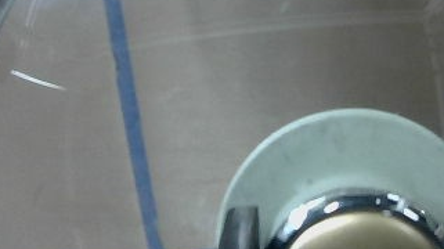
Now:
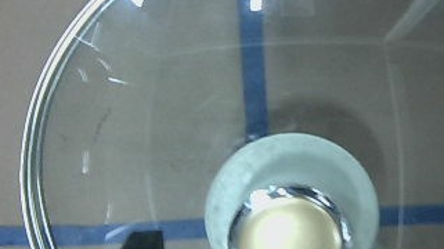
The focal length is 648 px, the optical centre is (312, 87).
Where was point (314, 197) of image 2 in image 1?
moved
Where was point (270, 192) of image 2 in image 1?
moved
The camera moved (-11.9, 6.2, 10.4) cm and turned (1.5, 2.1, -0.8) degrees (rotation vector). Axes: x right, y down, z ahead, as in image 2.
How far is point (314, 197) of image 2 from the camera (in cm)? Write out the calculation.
In image 1: it moved, so can't triangulate
Depth: about 24.0 cm
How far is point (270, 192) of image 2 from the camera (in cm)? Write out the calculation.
In image 1: it moved, so can't triangulate
Depth: about 24.1 cm
